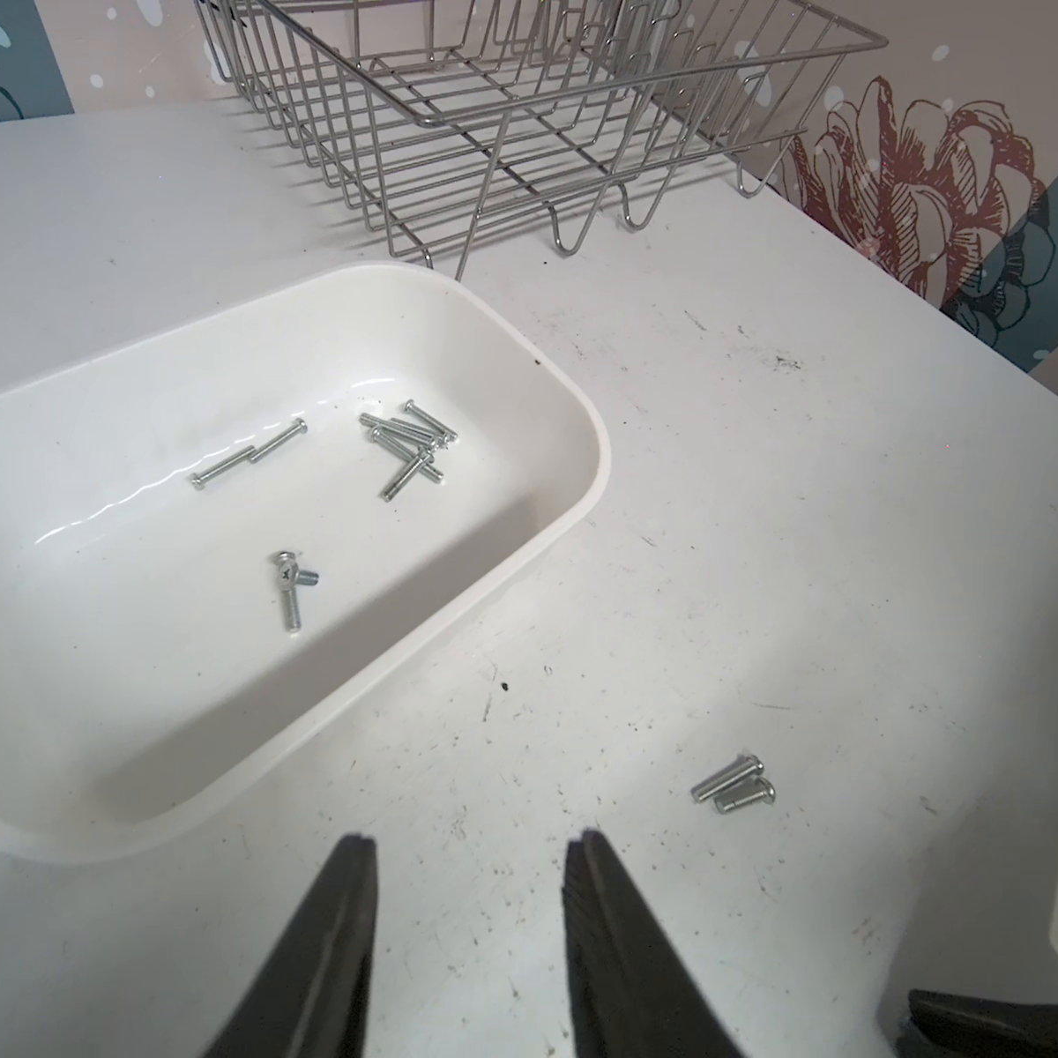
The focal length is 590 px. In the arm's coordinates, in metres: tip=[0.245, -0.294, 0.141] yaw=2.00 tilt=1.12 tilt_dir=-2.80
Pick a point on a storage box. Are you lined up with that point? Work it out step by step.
Storage box: at (114, 659)
Spot straight below the gripper: (407, 925)
Gap right in the picture ≈ -0.119 m
Gap up in the picture ≈ 0.081 m
Picture right, in the arm's axes = (cos(yaw), sin(yaw)) = (cos(2.00), sin(2.00)) = (-0.416, 0.909)
Picture up, in the arm's axes = (-sin(yaw), cos(yaw)) = (-0.909, -0.416)
Move = gap right × picture right + gap up × picture up = -0.119 × (-0.416, 0.909) + 0.081 × (-0.909, -0.416) = (-0.024, -0.142) m
New position = tip + move = (0.245, -0.294) + (-0.024, -0.142) = (0.221, -0.436) m
Distance to move = √((-0.024)² + (-0.142)²) = 0.144 m
Lined up (within 0.02 m)? 0.144 ≥ 0.02, so no
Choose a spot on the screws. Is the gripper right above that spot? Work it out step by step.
Screws: at (413, 449)
Spot straight below the gripper: (407, 925)
Gap right in the picture ≈ -0.010 m
Gap up in the picture ≈ 0.197 m
Picture right, in the arm's axes = (cos(yaw), sin(yaw)) = (cos(2.00), sin(2.00)) = (-0.416, 0.909)
Picture up, in the arm's axes = (-sin(yaw), cos(yaw)) = (-0.909, -0.416)
Move = gap right × picture right + gap up × picture up = -0.010 × (-0.416, 0.909) + 0.197 × (-0.909, -0.416) = (-0.175, -0.091) m
New position = tip + move = (0.245, -0.294) + (-0.175, -0.091) = (0.070, -0.385) m
Distance to move = √((-0.175)² + (-0.091)²) = 0.197 m
Lined up (within 0.02 m)? 0.197 ≥ 0.02, so no
